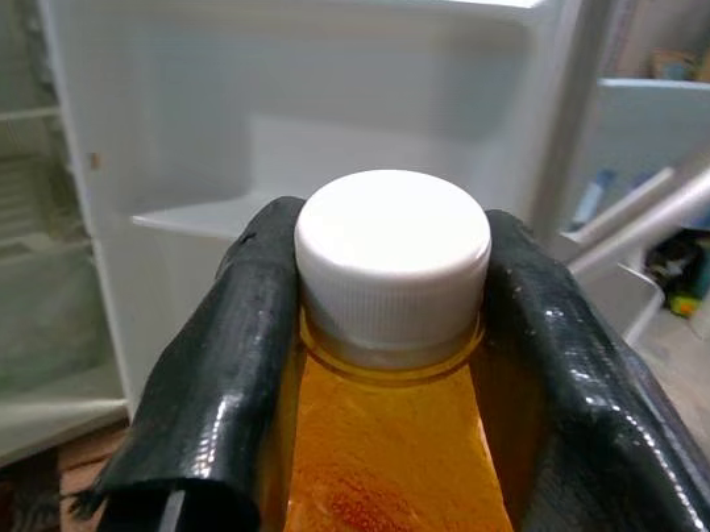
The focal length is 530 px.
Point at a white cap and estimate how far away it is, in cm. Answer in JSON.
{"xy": [391, 242], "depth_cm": 7.1}
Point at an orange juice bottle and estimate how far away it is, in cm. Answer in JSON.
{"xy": [391, 456], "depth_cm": 8.3}
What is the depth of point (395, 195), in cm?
8.1
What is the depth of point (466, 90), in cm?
40.4
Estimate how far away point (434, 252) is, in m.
0.07
